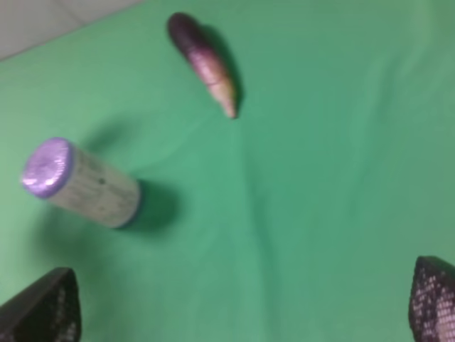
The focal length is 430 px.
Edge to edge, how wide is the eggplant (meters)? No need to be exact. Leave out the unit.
0.03

